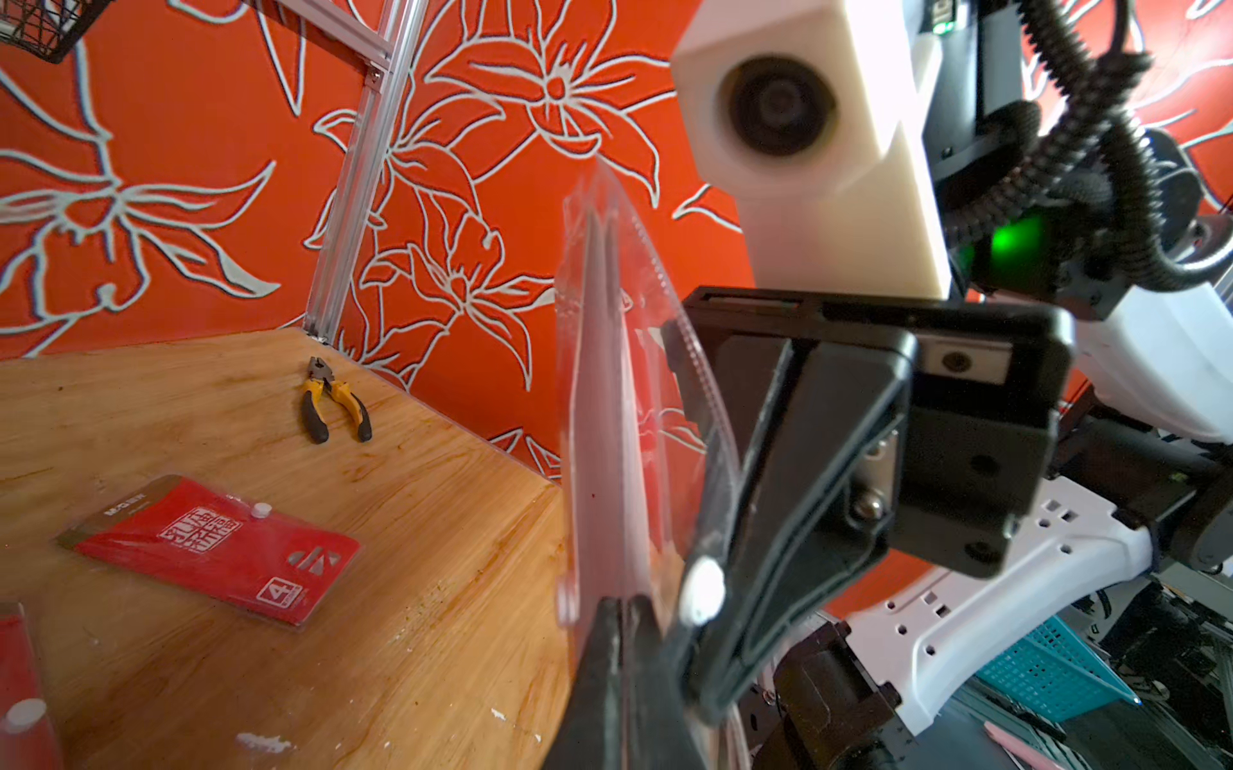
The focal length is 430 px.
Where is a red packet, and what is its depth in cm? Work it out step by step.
Position in the image: (182, 533)
Edge pixels: (192, 589), (224, 495)
Size in the image = √((224 − 192)² + (589 − 495)²) = 99 px
True size ≈ 7.8 cm
Depth = focal length × true size ÷ size in the image = 430 × 7.8 ÷ 99 = 33.9 cm
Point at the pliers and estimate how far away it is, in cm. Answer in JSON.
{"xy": [323, 380], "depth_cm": 53.5}
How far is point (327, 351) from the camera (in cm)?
63.5
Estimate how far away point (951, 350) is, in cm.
10.9
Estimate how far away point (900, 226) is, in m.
0.107
